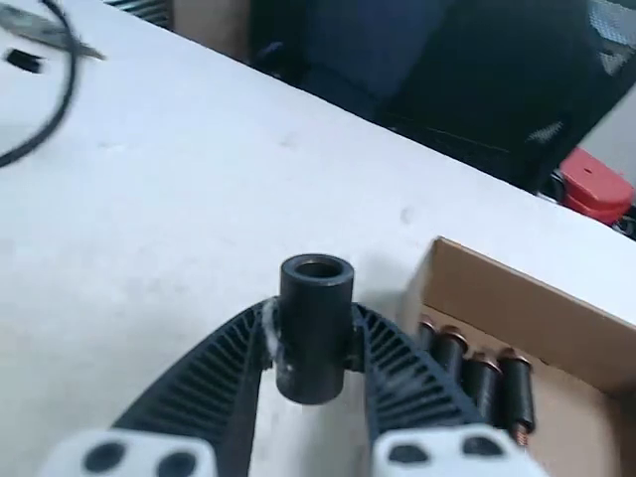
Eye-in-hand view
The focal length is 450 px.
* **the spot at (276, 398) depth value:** 0.215 m
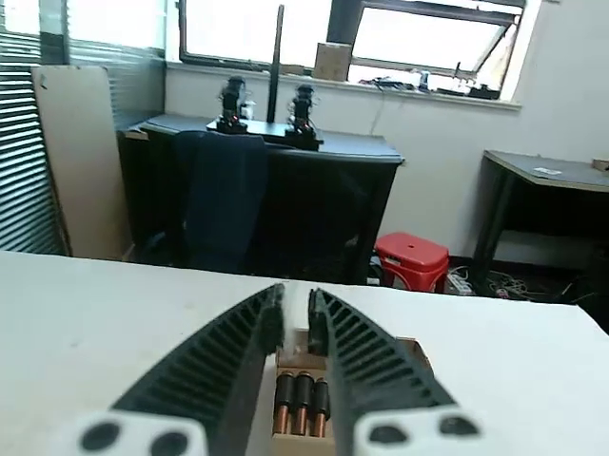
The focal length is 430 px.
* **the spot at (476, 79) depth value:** 2.173 m
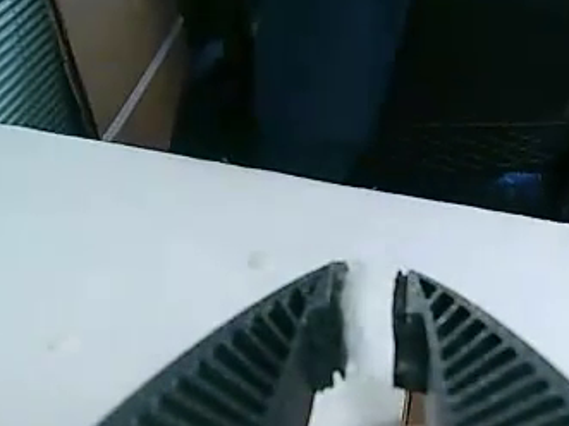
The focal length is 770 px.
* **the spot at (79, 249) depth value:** 0.568 m
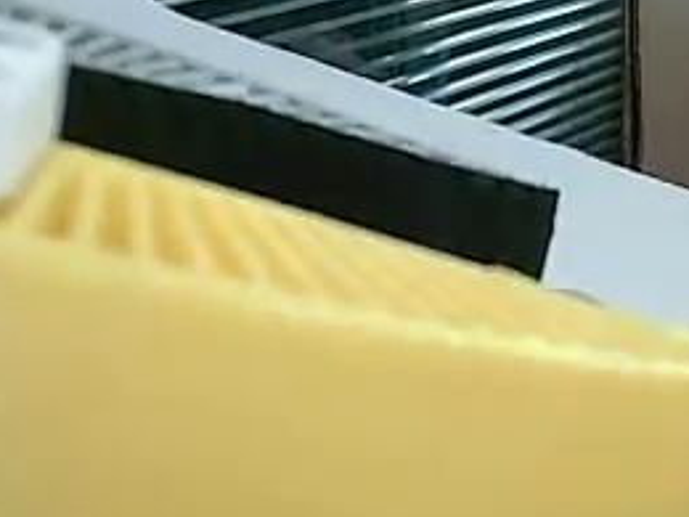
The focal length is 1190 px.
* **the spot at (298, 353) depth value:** 0.071 m
